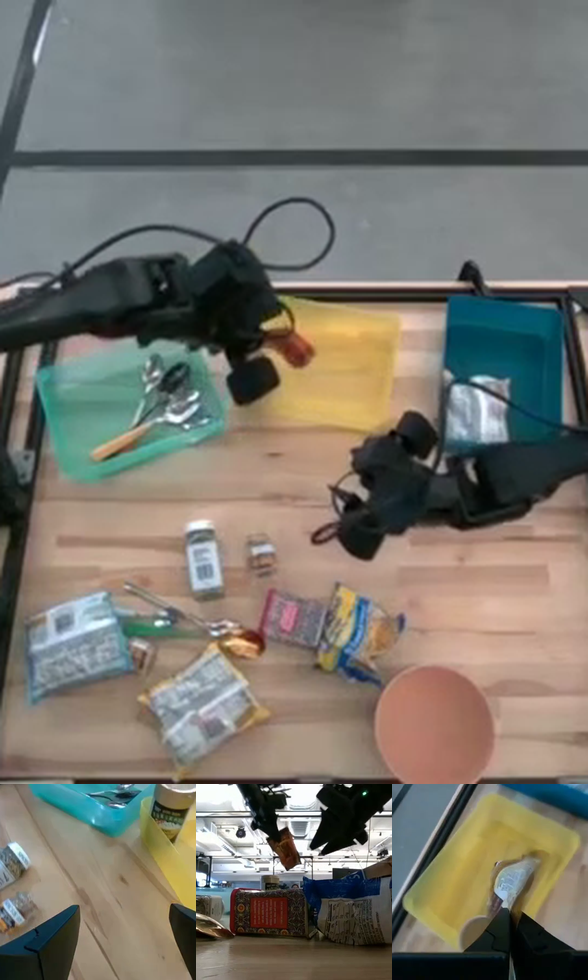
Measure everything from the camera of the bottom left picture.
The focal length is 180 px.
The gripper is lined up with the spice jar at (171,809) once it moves 7.1 centimeters right and 6.3 centimeters up.
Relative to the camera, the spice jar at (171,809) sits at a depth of 24.9 centimeters.
